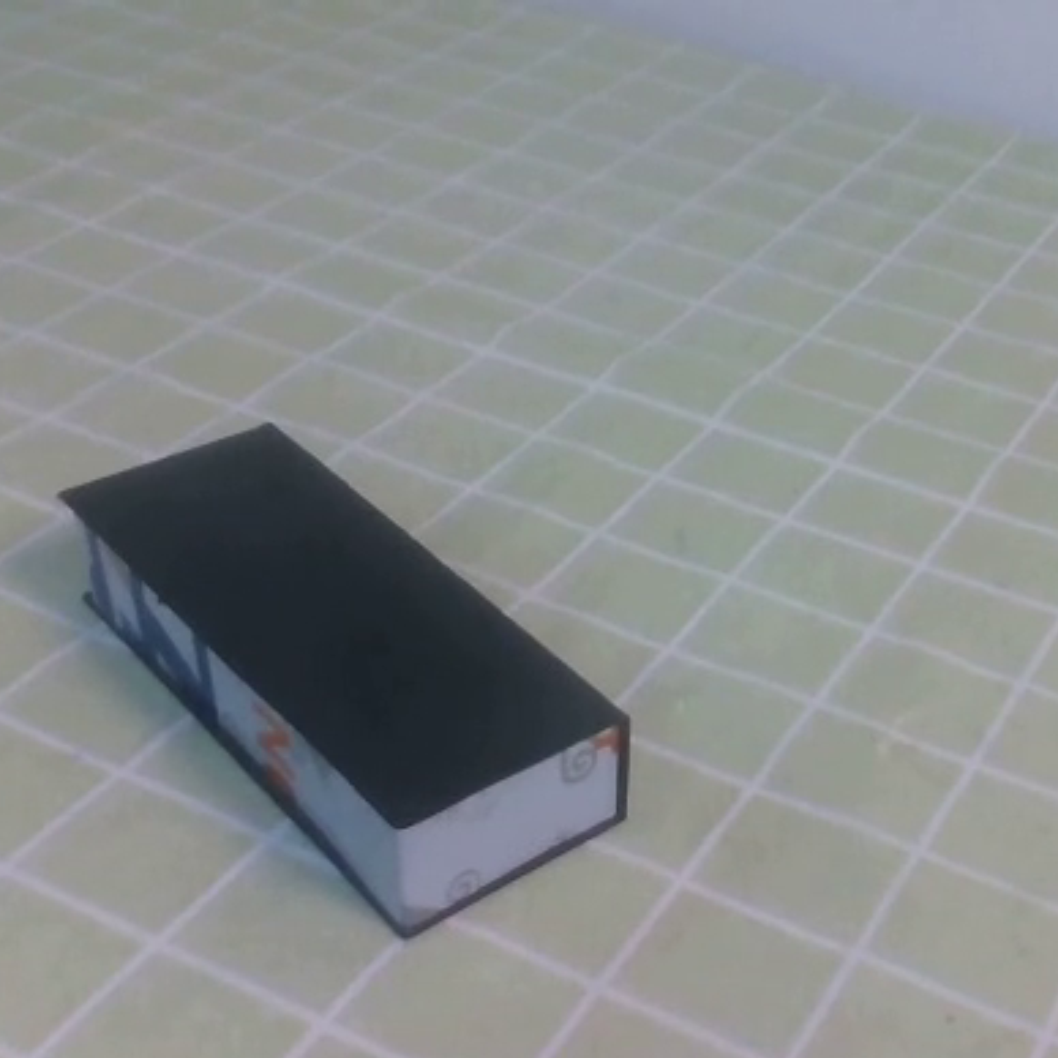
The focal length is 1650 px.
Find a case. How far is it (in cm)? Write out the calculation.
Location: (350, 655)
Edges: (235, 757), (439, 564)
Size in the image = sqrt((439 - 235)^2 + (757 - 564)^2) = 281 px
True size ≈ 7.2 cm
Depth = focal length * true size / size in the image = 1650 * 7.2 / 281 = 42.3 cm
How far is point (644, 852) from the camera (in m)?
0.419
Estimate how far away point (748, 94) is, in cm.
83.5
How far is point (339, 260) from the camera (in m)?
0.668
